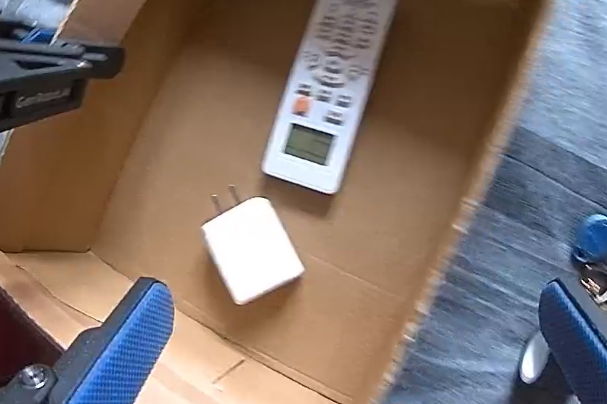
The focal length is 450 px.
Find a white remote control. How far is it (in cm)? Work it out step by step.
Pixel: (333, 85)
Opposite edges: (291, 68), (369, 92)
Apparent size = √((369 - 291)² + (92 - 68)²) = 82 px
Physical size ≈ 4.9 cm
Distance = focal length · physical size / apparent size = 450 · 4.9 / 82 = 26.9 cm
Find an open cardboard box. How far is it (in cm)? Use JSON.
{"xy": [470, 96], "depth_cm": 26.4}
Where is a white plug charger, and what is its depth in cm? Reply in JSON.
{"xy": [252, 249], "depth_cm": 23.5}
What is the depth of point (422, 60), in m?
0.27
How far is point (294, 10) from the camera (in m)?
0.29
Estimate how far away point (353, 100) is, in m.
0.25
